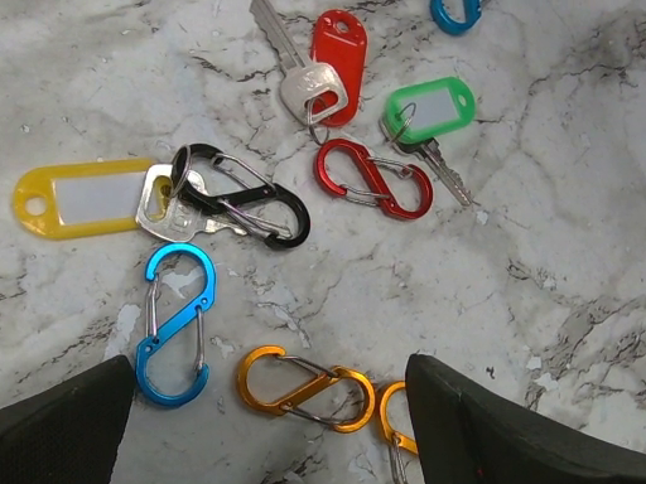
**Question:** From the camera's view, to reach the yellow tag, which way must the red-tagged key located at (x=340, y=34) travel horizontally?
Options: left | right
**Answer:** left

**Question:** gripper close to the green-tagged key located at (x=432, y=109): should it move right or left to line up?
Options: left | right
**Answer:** right

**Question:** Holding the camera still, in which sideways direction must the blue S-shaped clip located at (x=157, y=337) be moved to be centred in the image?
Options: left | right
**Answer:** right

